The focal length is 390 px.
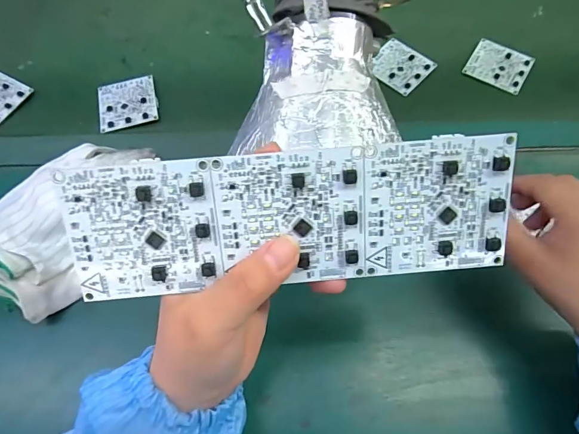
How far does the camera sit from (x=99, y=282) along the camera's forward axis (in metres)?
0.193

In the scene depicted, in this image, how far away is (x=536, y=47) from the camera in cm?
54.4

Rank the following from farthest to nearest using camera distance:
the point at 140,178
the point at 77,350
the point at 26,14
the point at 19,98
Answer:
the point at 26,14, the point at 19,98, the point at 77,350, the point at 140,178

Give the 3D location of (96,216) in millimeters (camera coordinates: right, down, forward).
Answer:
(-90, 0, 182)

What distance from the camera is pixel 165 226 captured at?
0.185 m

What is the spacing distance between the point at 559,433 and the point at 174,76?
53.6cm

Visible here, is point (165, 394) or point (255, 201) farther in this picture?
point (165, 394)

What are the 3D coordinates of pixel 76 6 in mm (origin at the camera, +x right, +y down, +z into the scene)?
(-294, -290, 540)

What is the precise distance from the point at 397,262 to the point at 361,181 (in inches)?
1.84

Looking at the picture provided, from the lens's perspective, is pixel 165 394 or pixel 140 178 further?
pixel 165 394

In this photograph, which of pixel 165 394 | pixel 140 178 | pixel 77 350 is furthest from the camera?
pixel 77 350

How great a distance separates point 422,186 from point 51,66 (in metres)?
0.517

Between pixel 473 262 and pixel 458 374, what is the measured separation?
0.184 metres

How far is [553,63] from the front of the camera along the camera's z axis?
0.534 m

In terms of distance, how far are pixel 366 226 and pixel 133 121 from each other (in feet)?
1.174

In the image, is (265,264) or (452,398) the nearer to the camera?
(265,264)

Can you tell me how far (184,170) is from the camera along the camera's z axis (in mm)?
178

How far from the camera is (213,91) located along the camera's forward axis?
48.5cm

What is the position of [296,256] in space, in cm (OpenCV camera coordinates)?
(0.3, 1.8, 18.4)

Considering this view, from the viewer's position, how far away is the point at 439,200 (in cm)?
18.8

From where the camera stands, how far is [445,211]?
0.190 metres

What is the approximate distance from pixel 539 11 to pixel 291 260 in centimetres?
61.9

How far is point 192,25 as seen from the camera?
1.799ft
